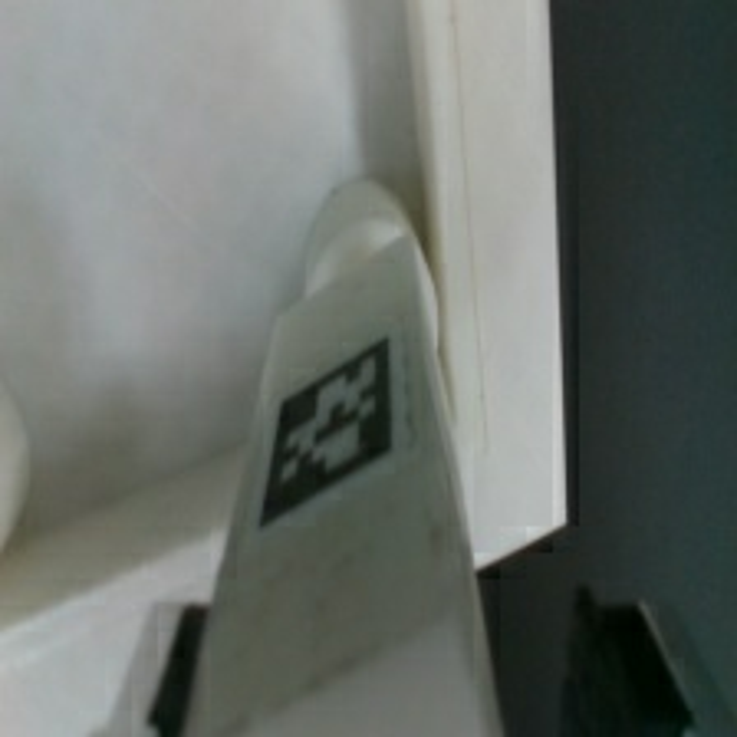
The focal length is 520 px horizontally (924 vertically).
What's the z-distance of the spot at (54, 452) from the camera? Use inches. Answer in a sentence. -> Relative to the camera, the spot at (54, 452) sits at a depth of 5.9 inches.
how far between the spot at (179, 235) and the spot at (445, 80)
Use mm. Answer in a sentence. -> The actual distance between the spot at (179, 235) and the spot at (445, 80) is close to 76 millimeters.
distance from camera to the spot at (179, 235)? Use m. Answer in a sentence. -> The distance between the lens and the spot at (179, 235) is 0.142 meters.
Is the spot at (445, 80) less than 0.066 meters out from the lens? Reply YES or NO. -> NO
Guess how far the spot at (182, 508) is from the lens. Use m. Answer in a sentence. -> The z-distance from the camera to the spot at (182, 508) is 0.144 meters.
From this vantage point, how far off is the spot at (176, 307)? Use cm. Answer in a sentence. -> From the lens, the spot at (176, 307) is about 14.6 centimeters away.
